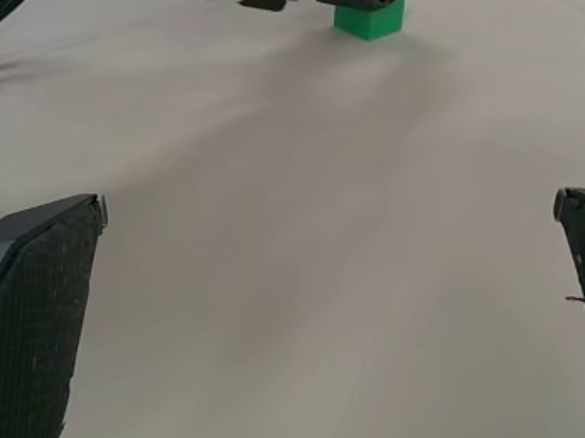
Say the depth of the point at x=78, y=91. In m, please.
About 0.352 m.
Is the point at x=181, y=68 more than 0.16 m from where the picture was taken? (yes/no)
Yes.
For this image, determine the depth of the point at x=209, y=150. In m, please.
About 0.312 m.
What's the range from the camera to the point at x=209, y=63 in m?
About 0.380 m.
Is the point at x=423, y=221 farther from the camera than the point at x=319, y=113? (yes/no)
No.
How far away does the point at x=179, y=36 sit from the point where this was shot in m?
About 0.408 m.
